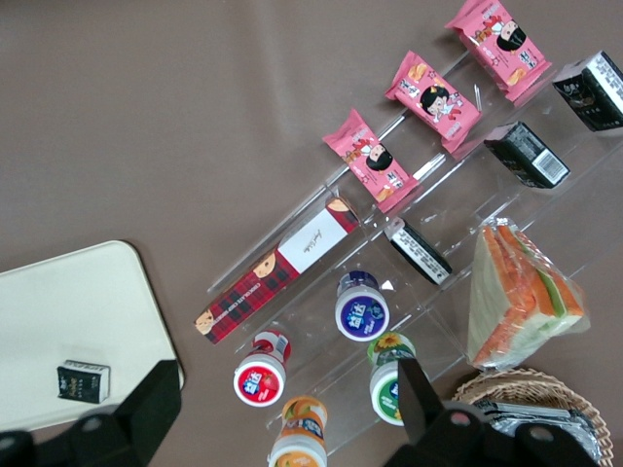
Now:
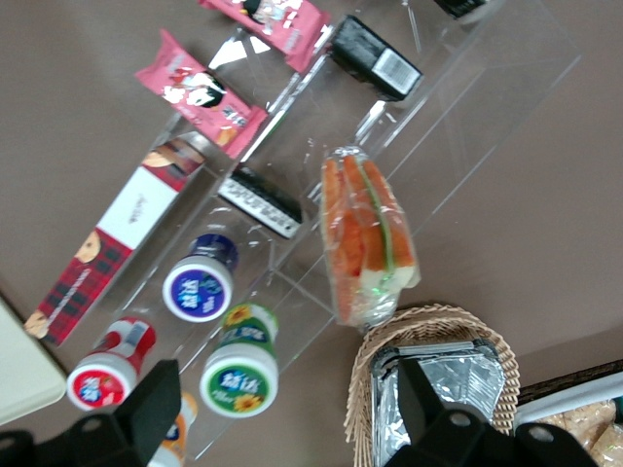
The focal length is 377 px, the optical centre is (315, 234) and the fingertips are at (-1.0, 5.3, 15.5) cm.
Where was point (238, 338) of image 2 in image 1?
[400, 357]
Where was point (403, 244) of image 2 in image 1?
[571, 298]
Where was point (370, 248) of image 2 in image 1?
[539, 298]
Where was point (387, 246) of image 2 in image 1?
[556, 298]
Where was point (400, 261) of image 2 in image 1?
[571, 310]
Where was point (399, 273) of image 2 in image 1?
[564, 321]
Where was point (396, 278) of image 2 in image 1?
[558, 326]
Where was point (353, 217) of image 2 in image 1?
[519, 273]
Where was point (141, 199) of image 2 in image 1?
[318, 234]
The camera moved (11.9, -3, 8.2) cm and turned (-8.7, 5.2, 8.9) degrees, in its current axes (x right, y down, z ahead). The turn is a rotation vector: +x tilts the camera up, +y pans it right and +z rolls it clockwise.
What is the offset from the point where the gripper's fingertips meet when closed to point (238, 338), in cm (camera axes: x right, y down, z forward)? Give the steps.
In image 1: (400, 357)
Lens distortion: small
Without the rotation = (400, 357) rotated by (8.7, -5.2, -8.9) degrees = (375, 284)
Parallax in x = 375 − 238 = 137 px
Pixels from centre = 375 − 315 = 60 px
Depth = (focal length × move right − pixels from centre × move ahead) ÷ parallax = (377 × 11.9 − 60 × 8.2) ÷ 137 = (4486.3 − 492) ÷ 137 = 3994.3 ÷ 137 = 29.2 cm
Right of the camera = (x − centre x) × depth ÷ focal length = (238 − 315) × 29.2 ÷ 377 = -6.0 cm
Down from the camera = (y − centre y) × depth ÷ focal length = (338 − 234) × 29.2 ÷ 377 = 8.1 cm
Offset = (right, down, depth) − fingertips = (-6.0, 8.1, 29.2) − (-1.0, 5.3, 15.5) = (-5.0, 2.8, 13.7) cm
Between the fingers? no
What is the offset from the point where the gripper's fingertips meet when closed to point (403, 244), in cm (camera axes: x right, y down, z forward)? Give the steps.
In image 1: (571, 298)
Lens distortion: small
Without the rotation = (571, 298) rotated by (8.7, -5.2, -8.9) degrees = (525, 203)
Parallax in x = 525 − 403 = 122 px
Pixels from centre = 525 − 315 = 210 px
Depth = (focal length × move right − pixels from centre × move ahead) ÷ parallax = (377 × 11.9 − 210 × 8.2) ÷ 122 = (4486.3 − 1722) ÷ 122 = 2764.3 ÷ 122 = 22.7 cm
Right of the camera = (x − centre x) × depth ÷ focal length = (403 − 315) × 22.7 ÷ 377 = 5.3 cm
Down from the camera = (y − centre y) × depth ÷ focal length = (244 − 234) × 22.7 ÷ 377 = 0.6 cm
Offset = (right, down, depth) − fingertips = (5.3, 0.6, 22.7) − (-1.0, 5.3, 15.5) = (6.3, -4.7, 7.2) cm
Between the fingers? no
